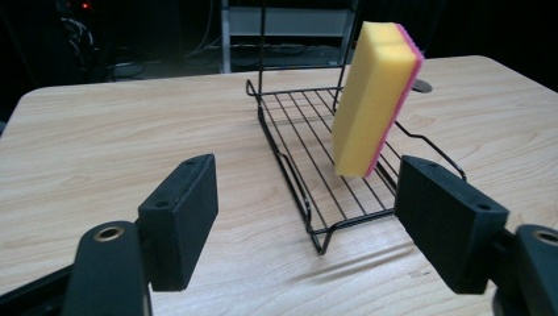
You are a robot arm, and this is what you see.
The pink backing at [395, 113] is at a depth of 20.1 centimeters.
Relative to the camera, the spot at pixel [24, 171] sits at a depth of 26.1 centimeters.
Between the spot at pixel [524, 78] and the spot at pixel [292, 105], the nearer to the camera turns out to be the spot at pixel [292, 105].
From where the picture was taken, the spot at pixel [94, 16] is about 145.7 centimeters away.
Comparing the spot at pixel [187, 257] and the spot at pixel [302, 211], the smaller distance from the camera belongs to the spot at pixel [187, 257].
